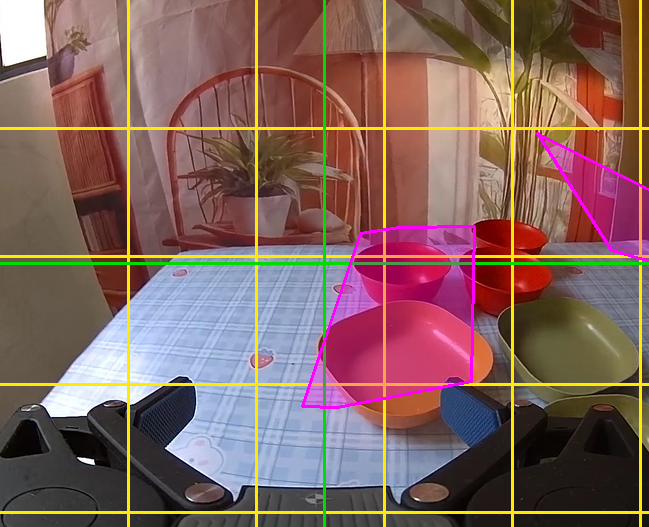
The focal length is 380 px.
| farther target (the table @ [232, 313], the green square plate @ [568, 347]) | the table |
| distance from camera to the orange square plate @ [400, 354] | 352 millimetres |
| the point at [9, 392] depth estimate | 763 millimetres |
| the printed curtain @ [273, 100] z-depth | 618 millimetres |
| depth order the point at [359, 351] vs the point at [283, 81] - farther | the point at [283, 81] |
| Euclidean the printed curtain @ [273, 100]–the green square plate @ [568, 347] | 578 millimetres |
